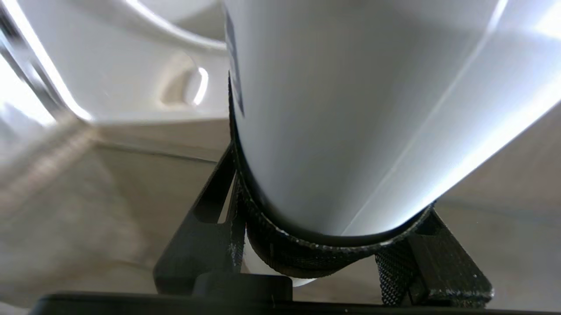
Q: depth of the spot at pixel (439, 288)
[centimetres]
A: 6.8 cm.
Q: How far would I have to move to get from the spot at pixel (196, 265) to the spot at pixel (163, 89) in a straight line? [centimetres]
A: 25.5 cm.
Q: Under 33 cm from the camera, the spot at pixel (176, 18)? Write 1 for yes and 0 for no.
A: 1
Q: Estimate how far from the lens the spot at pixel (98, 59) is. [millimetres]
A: 268 mm.
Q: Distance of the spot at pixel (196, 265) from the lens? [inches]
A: 2.8 in.
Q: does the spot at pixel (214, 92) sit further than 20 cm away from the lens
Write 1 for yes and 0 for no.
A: 1
